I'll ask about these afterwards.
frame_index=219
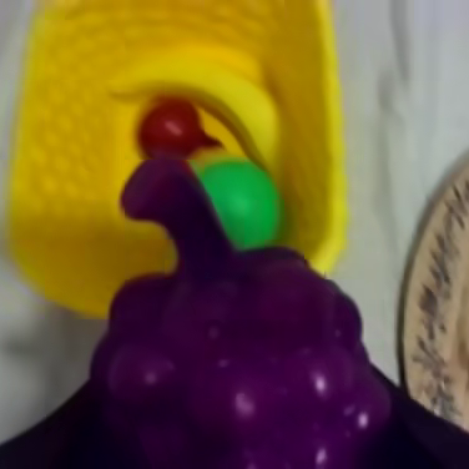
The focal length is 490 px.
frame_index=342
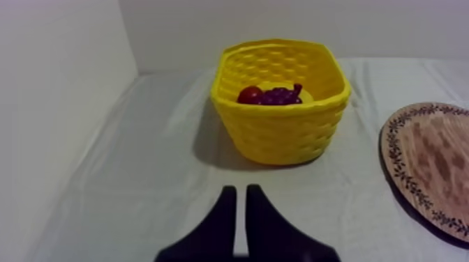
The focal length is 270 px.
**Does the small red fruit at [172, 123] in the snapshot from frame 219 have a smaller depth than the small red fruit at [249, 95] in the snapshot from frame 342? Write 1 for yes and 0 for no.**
1

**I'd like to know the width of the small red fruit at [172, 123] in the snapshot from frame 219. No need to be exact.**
5 cm

